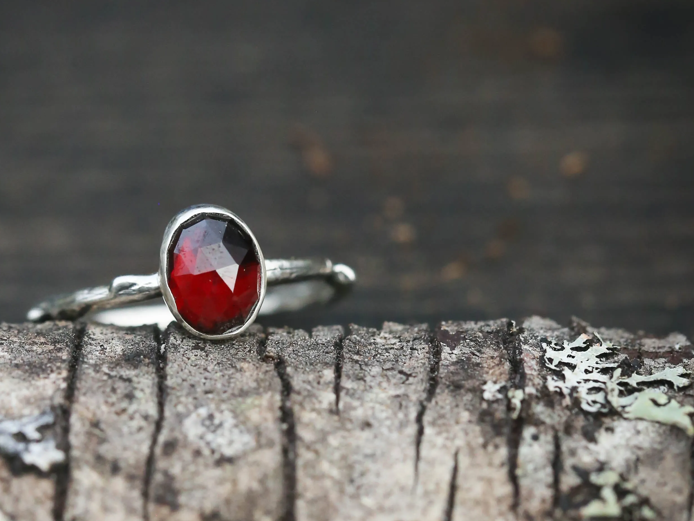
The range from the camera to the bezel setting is 3.8 in.
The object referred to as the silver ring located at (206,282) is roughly 0.8 in long.
